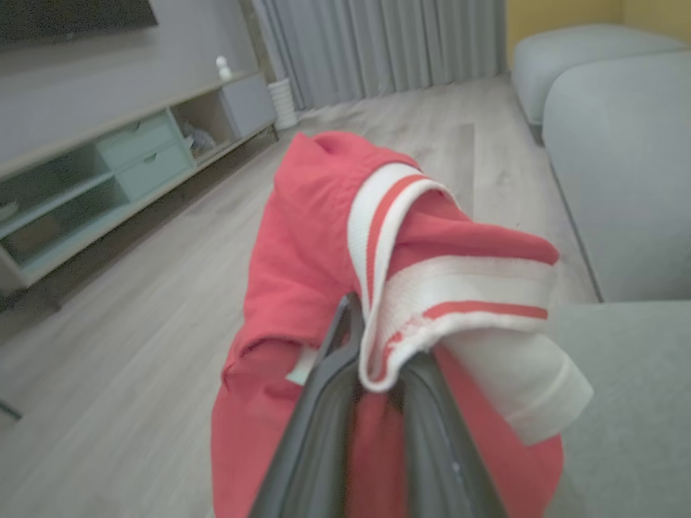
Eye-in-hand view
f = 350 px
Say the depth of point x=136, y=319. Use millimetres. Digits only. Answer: 1208
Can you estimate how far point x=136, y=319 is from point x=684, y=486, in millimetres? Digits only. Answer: 1370
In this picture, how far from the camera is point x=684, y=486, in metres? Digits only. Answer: 0.169
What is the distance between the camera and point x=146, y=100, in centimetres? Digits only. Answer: 219.9
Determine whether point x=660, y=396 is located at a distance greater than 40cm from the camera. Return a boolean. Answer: False
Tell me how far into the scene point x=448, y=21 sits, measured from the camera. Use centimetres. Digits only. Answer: 295.9
